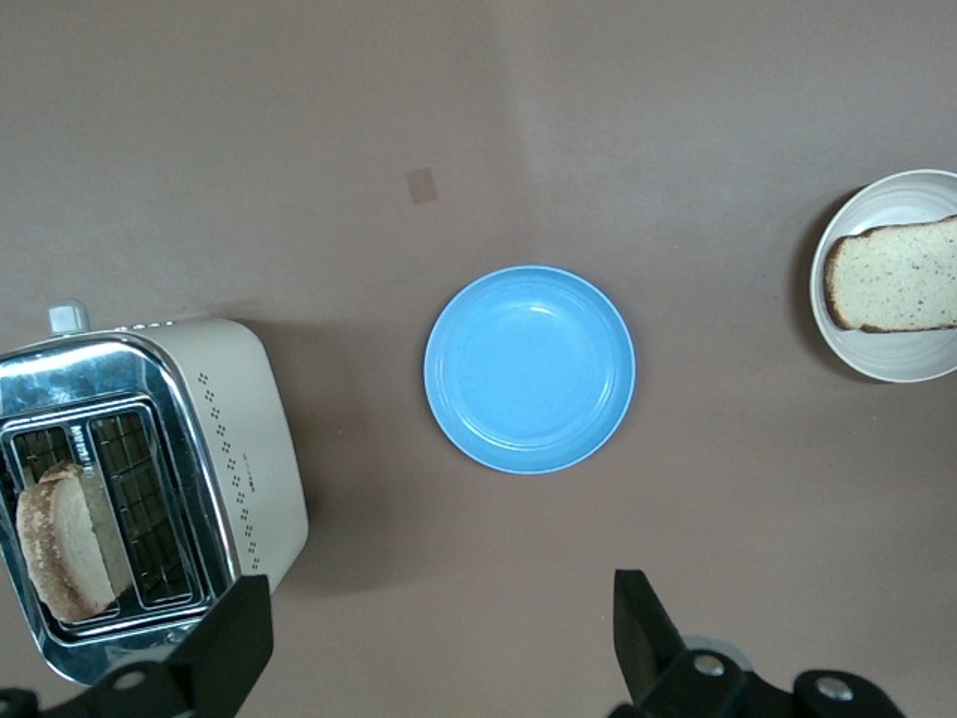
> Pushing the toaster from its left side in the image, would it travel toward the edge or the middle of the photo?
The middle
> Coming at the toaster from the side opposite the gripper: is that from the left or right in the image?
Left
